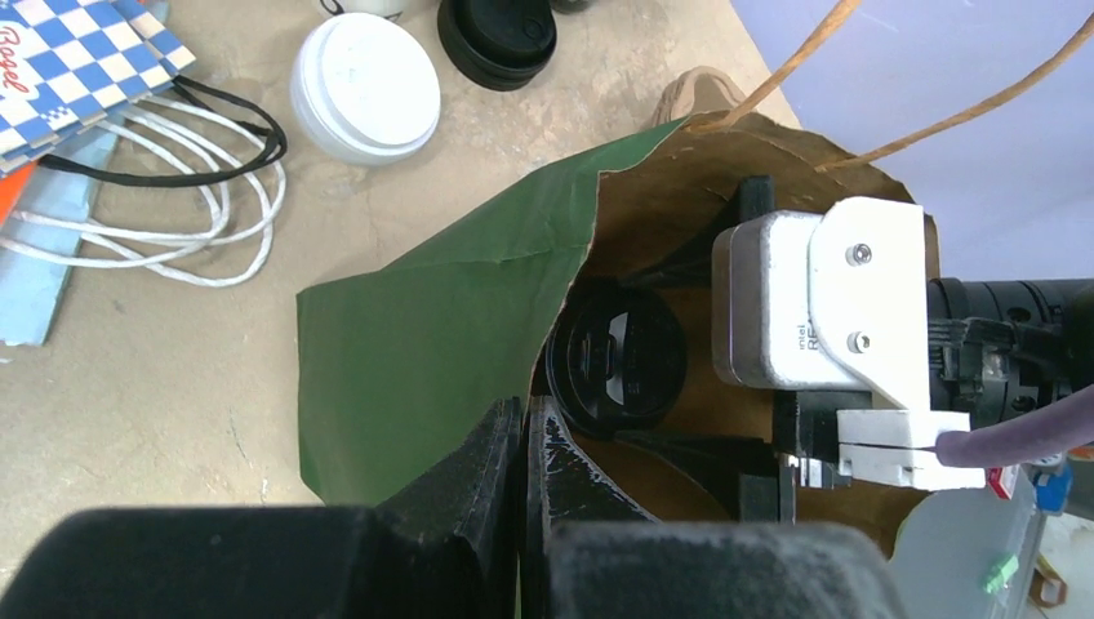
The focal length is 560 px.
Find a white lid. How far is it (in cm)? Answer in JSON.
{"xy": [377, 76], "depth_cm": 34.2}
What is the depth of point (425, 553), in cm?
4.2
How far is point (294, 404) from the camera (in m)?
0.338
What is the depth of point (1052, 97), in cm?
51.8
